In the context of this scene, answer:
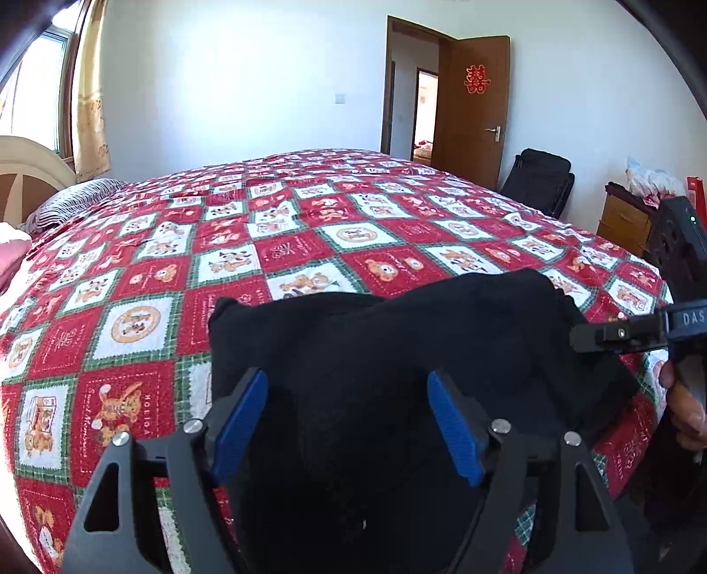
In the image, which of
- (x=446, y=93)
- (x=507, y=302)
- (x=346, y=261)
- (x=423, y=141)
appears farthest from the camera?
(x=423, y=141)

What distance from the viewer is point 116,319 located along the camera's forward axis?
18.9cm

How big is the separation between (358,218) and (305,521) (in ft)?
1.320

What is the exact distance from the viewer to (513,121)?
171.7 centimetres

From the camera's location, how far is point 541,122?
4.808ft

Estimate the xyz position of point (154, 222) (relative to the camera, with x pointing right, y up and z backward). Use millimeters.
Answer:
(-366, 152, -410)

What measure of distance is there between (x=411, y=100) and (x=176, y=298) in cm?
482.2

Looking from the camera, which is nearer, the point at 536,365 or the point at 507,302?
the point at 536,365

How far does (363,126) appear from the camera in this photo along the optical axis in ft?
7.047

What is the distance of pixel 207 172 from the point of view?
94.2 cm

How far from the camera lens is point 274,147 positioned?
1.987 m

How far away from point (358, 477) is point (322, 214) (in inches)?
15.79

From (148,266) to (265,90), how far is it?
223.1cm

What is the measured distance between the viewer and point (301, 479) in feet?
0.302

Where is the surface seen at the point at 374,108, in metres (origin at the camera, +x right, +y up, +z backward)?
(0.274, 1.825, -2.071)

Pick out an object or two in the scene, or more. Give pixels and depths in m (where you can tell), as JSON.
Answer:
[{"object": "black pants", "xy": [397, 353], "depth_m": 0.126}, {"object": "black chair", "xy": [538, 181], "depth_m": 1.626}, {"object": "wooden dresser", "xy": [623, 220]}, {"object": "open door", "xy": [473, 102], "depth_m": 1.922}]

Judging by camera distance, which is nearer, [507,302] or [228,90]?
[507,302]

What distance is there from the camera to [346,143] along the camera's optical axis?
2.202 metres
